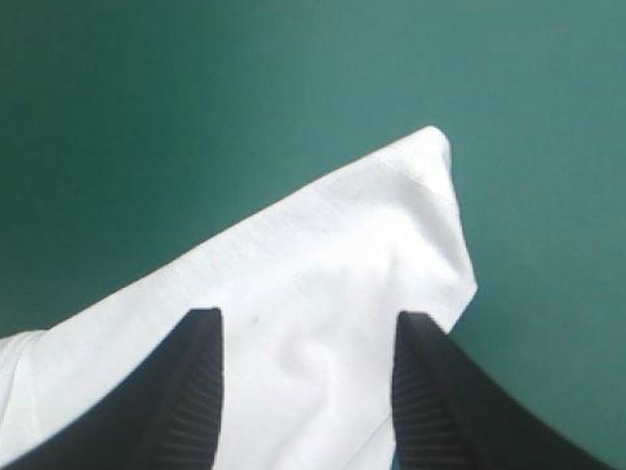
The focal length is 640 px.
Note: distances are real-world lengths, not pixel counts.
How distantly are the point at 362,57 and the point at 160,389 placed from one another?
0.564 ft

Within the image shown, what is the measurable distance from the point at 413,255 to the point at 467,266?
0.019 meters

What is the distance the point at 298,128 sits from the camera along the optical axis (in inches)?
9.34

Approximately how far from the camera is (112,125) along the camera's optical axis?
249mm

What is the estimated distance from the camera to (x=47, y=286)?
0.255 meters

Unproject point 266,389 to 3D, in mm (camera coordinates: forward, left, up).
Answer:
(233, 17, -55)

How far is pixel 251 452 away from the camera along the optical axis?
231 millimetres

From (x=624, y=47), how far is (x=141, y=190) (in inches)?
7.20

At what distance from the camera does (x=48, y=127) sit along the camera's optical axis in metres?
0.254

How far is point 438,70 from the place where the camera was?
22.9 cm

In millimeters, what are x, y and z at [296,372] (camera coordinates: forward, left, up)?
(232, 6, -49)

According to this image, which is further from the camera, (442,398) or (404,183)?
(404,183)

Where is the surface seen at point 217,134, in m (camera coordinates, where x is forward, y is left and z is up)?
(0.243, 0.037, 0.039)

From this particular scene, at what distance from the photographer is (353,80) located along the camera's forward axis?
0.234 m

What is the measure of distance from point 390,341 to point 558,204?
2.98 inches

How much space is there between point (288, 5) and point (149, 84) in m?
0.063

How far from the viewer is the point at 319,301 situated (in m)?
0.232

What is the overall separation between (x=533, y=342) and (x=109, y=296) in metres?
0.158

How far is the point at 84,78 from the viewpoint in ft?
0.823

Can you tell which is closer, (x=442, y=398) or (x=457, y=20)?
(x=442, y=398)

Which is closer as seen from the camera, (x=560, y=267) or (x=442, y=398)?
(x=442, y=398)
